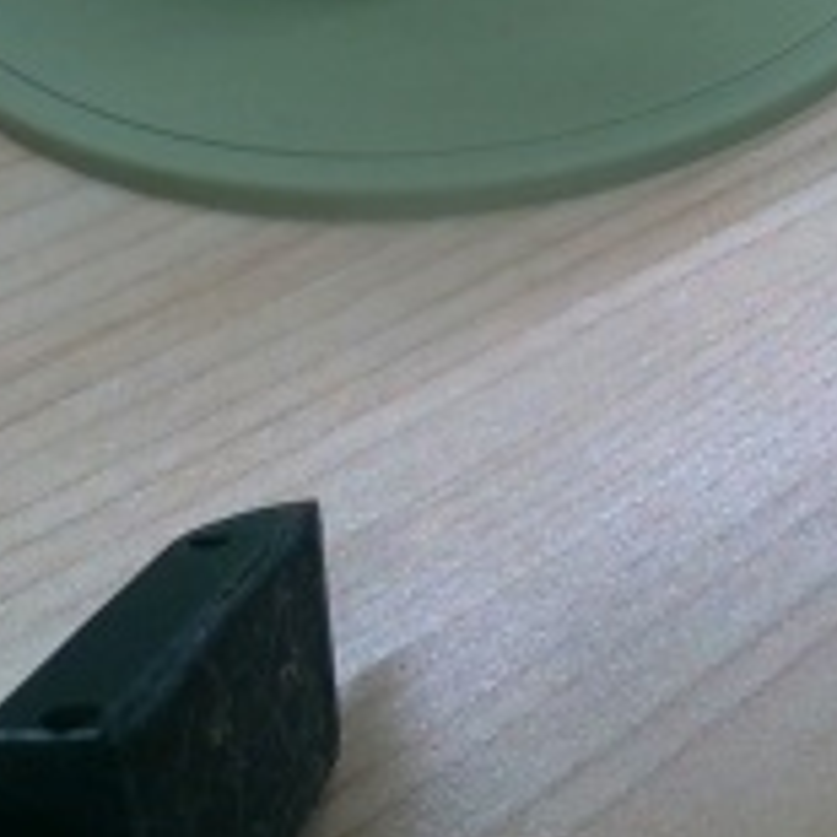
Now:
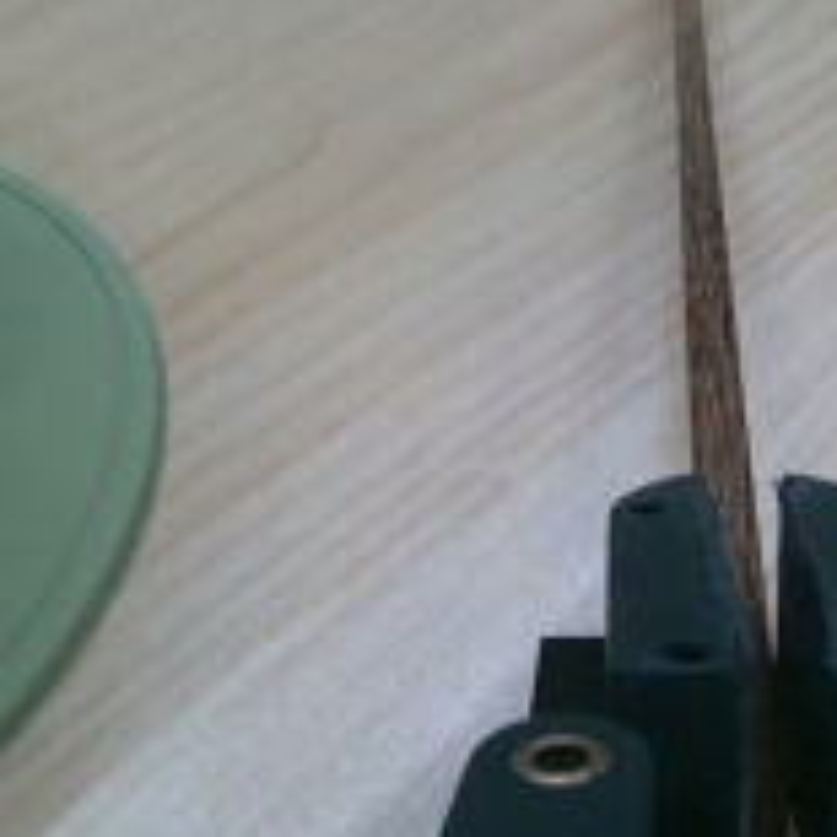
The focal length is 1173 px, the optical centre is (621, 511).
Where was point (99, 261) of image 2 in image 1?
out of view
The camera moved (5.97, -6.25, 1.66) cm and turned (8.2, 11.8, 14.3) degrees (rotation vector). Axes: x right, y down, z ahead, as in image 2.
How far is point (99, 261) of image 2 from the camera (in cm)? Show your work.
Same point in image 1: out of view, so can't triangulate
Depth ≈ 18.1 cm
